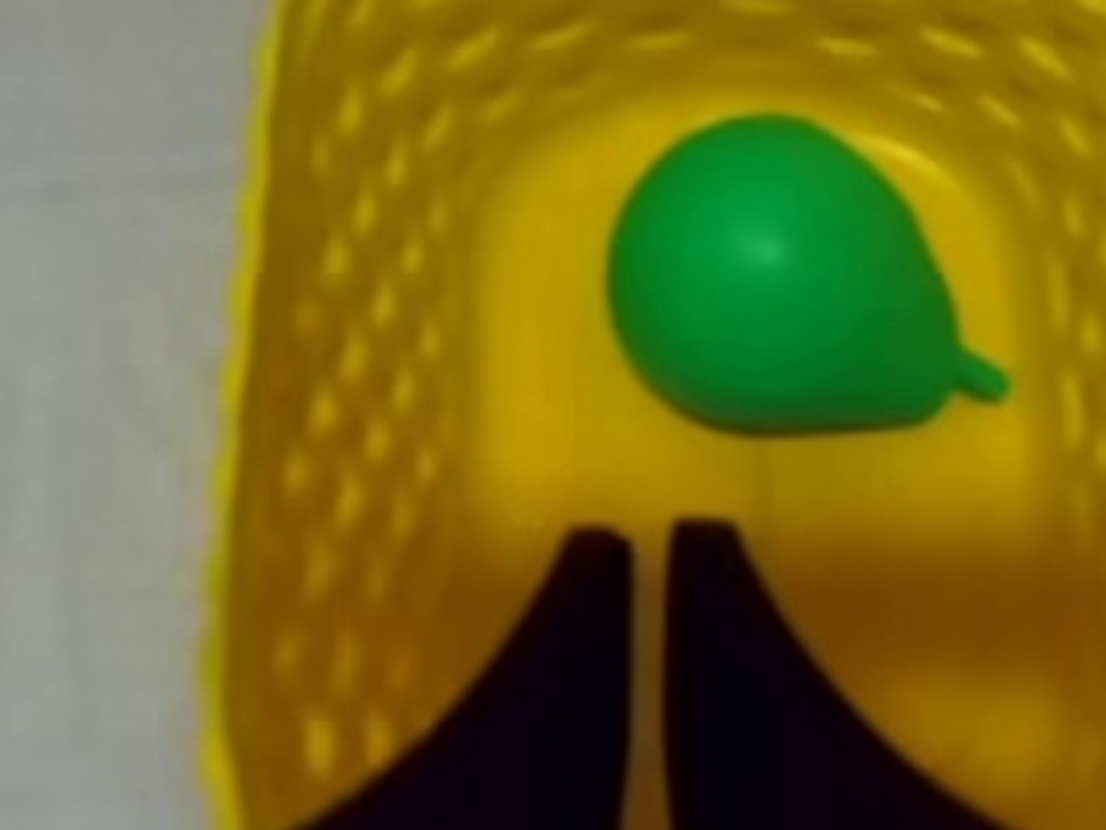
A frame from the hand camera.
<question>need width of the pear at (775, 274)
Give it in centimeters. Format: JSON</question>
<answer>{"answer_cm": 6.1}</answer>
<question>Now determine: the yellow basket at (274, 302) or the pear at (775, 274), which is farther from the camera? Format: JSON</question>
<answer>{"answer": "pear"}</answer>
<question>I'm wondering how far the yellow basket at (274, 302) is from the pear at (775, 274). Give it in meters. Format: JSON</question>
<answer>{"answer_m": 0.091}</answer>
